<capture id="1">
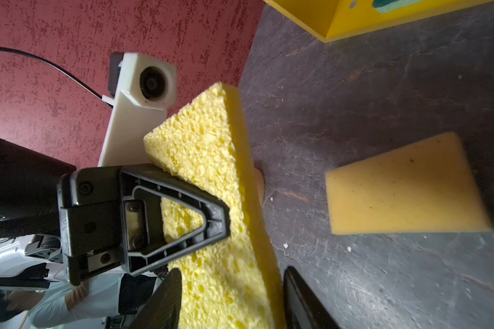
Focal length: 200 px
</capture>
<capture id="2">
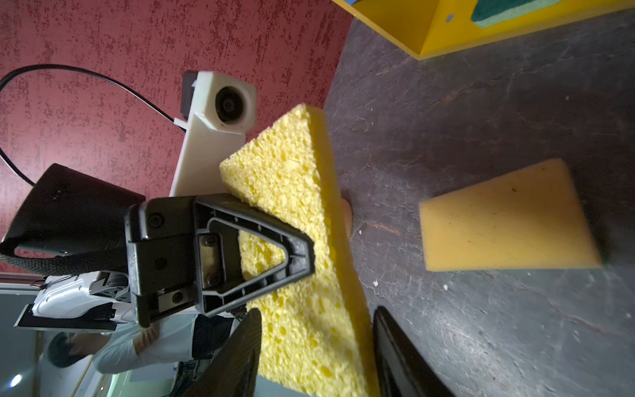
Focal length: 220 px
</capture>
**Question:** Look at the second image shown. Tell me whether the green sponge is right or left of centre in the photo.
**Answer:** Right.

